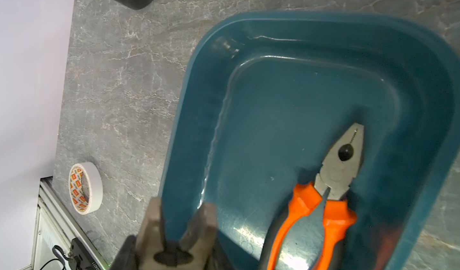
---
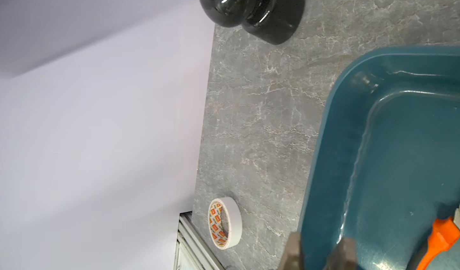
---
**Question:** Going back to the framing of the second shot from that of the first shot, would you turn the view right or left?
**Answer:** left

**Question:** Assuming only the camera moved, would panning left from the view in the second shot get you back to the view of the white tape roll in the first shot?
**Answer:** no

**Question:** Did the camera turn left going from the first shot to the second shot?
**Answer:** yes

